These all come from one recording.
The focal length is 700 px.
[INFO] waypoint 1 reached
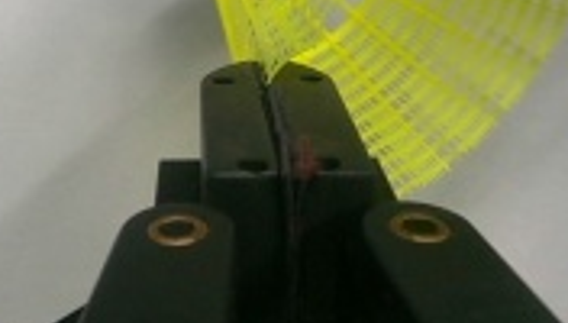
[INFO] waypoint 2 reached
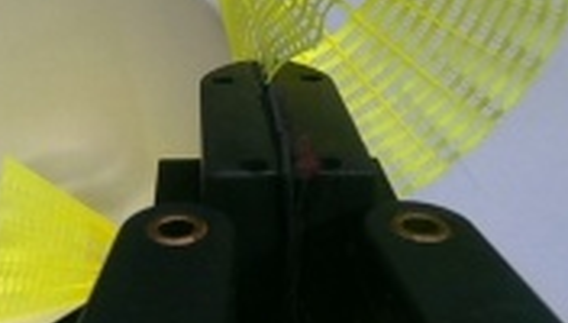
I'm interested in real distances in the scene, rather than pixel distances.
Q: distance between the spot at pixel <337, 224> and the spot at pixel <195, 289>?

1.0 in

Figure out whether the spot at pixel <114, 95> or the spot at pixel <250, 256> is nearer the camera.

the spot at pixel <250, 256>

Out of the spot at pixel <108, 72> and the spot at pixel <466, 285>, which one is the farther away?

the spot at pixel <108, 72>

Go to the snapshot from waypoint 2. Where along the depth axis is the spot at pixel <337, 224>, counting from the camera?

3.5 in

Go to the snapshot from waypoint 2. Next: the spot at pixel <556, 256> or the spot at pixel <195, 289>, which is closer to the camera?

the spot at pixel <195, 289>

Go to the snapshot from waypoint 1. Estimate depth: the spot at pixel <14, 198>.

5.7 in

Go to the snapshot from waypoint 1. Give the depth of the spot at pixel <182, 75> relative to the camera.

6.5 in

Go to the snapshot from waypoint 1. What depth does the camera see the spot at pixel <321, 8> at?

4.7 in

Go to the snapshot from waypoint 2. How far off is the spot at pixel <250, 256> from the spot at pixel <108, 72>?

7.8 in

